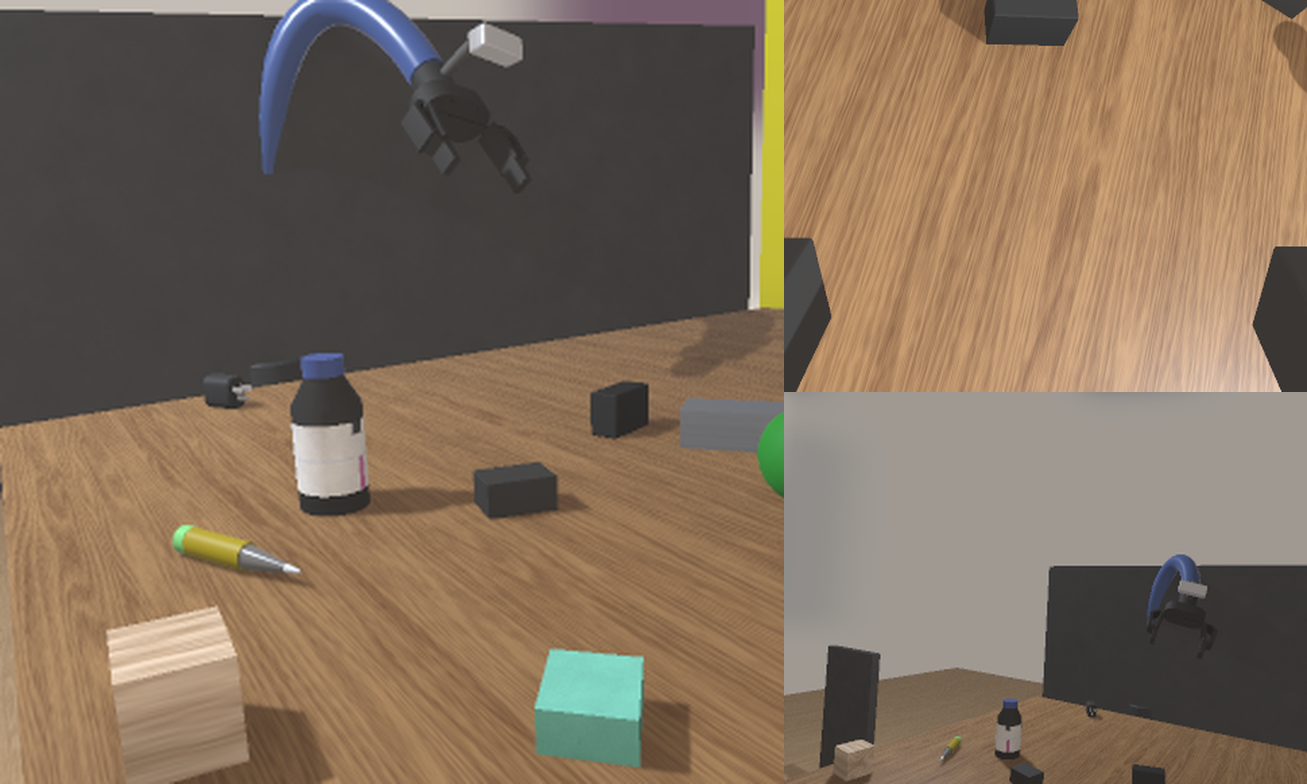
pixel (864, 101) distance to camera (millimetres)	354
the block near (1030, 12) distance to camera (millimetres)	350
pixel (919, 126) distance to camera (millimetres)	359
